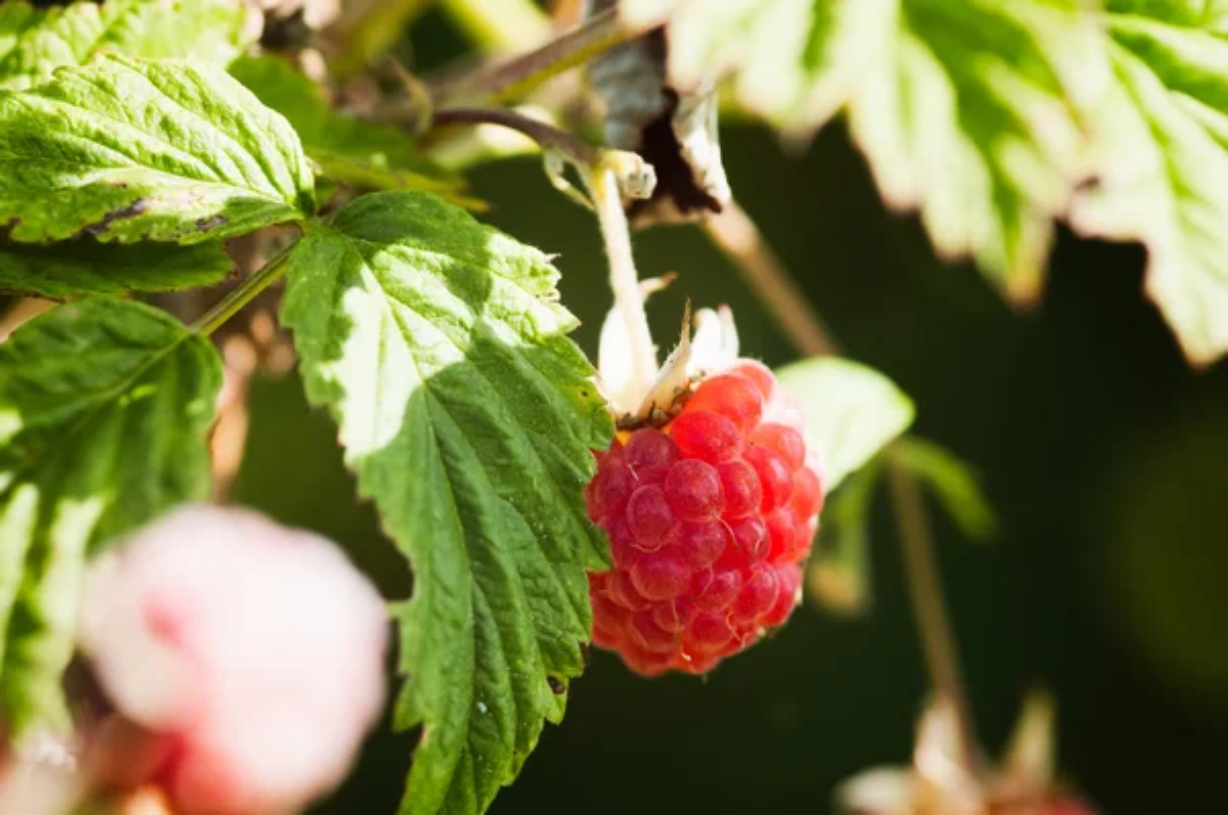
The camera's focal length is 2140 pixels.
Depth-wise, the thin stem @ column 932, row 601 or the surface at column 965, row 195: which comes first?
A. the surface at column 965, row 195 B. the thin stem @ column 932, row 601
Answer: A
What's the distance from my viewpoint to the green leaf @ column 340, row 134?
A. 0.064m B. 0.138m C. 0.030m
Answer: B
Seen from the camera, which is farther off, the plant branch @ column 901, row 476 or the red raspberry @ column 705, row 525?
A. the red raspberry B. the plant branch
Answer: B
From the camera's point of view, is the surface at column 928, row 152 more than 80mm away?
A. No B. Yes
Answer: B
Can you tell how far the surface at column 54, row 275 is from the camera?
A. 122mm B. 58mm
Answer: A
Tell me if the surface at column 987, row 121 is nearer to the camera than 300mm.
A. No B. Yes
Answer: B
